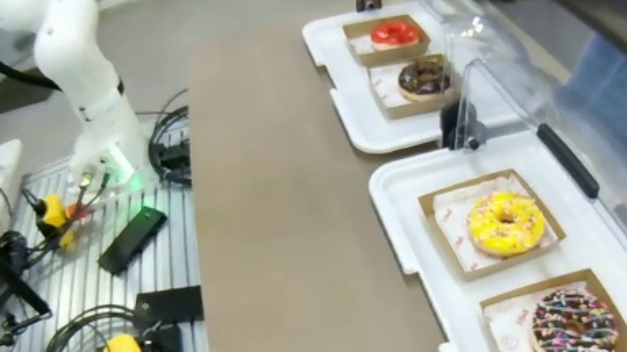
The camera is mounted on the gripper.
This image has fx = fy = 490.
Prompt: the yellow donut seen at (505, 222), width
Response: ~0.092 metres.

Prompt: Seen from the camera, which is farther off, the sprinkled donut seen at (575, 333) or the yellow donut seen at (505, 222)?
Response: The yellow donut.

